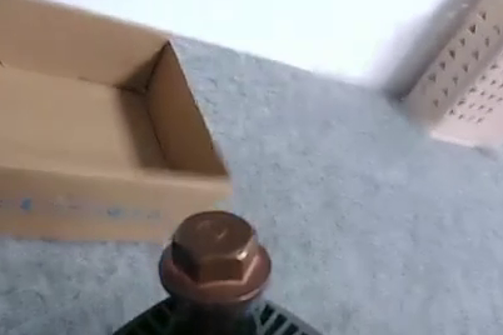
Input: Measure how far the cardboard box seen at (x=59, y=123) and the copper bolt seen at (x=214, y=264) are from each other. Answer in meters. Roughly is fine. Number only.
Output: 0.28
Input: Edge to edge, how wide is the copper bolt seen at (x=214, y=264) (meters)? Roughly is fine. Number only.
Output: 0.02
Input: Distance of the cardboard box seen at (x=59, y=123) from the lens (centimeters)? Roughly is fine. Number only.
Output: 35
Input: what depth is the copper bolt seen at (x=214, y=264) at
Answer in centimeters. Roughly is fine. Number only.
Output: 11
